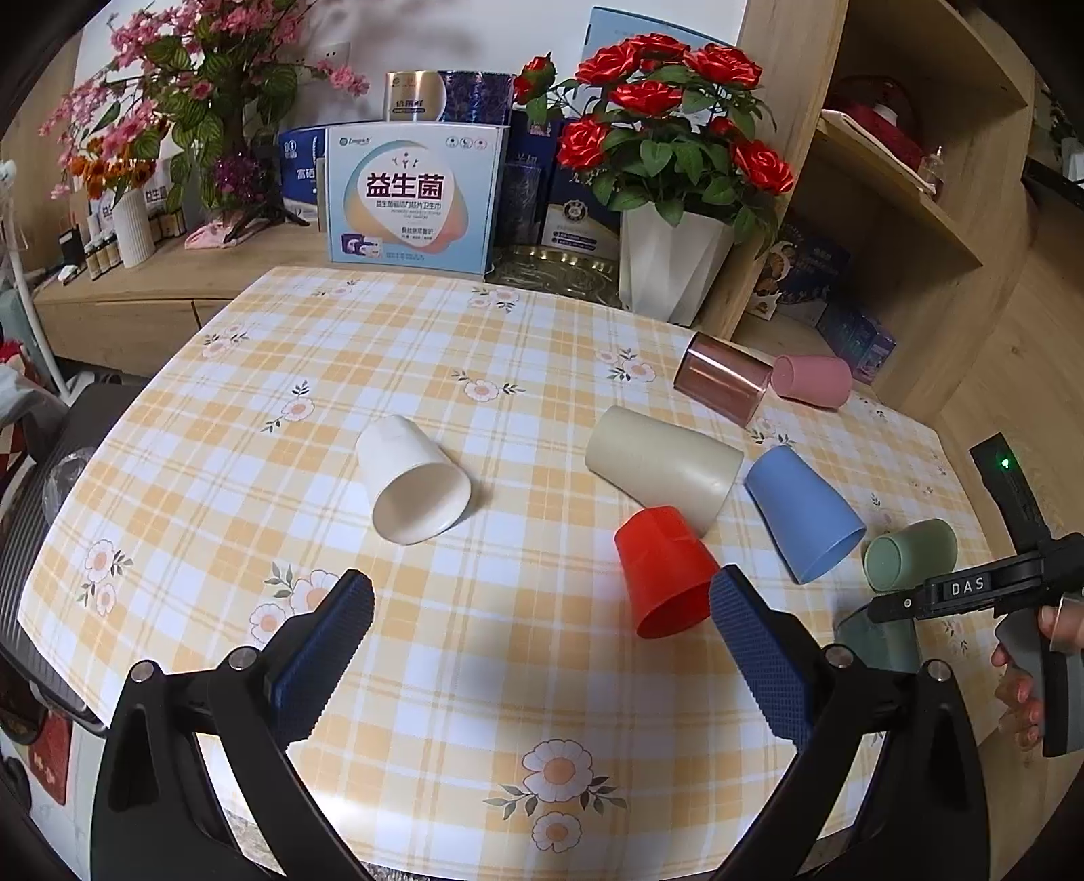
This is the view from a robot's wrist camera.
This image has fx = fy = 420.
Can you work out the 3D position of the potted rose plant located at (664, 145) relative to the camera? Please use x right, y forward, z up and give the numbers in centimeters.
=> (12.2, 31.4, 29.8)
